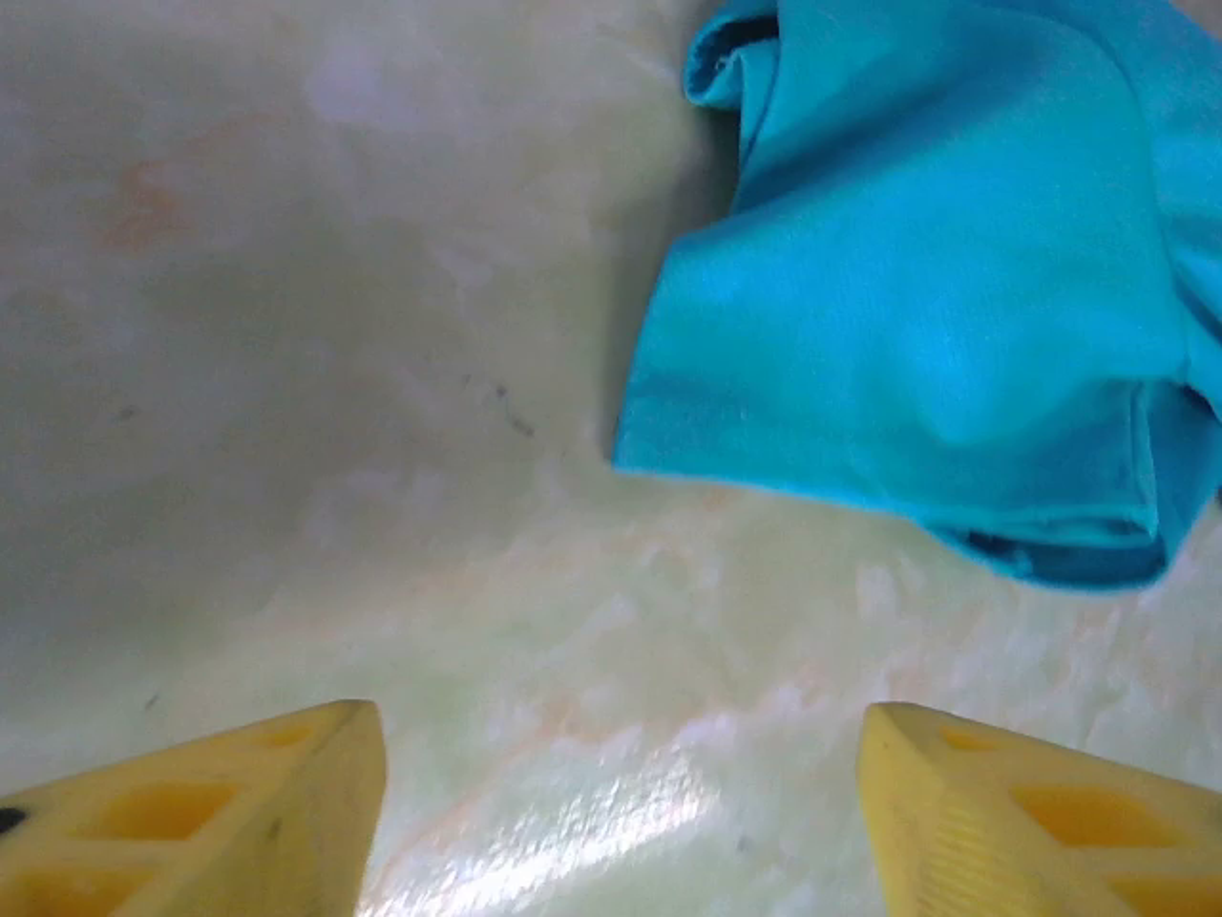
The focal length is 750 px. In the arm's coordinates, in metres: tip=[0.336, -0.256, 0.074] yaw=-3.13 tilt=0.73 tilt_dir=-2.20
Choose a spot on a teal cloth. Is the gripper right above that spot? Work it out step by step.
Teal cloth: pixel (944, 319)
Spot straight below the gripper: (484, 624)
Offset right in the picture ~ 0.100 m
Offset up in the picture ~ 0.066 m
Picture right, in the arm's axes = (cos(yaw), sin(yaw)) = (cos(-3.13), sin(-3.13)) = (-1.000, -0.012)
Picture up, in the arm's axes = (-sin(yaw), cos(yaw)) = (0.012, -1.000)
Move = offset right * picture right + offset up * picture up = 0.100 * (-1.000, -0.012) + 0.066 * (0.012, -1.000) = (-0.099, -0.067) m
New position = tip + move = (0.336, -0.256) + (-0.099, -0.067) = (0.237, -0.323) m
Distance to move = sqrt((-0.099)**2 + (-0.067)**2) = 0.120 m
Lined up (within 0.02 m)? 0.120 >= 0.02, so no
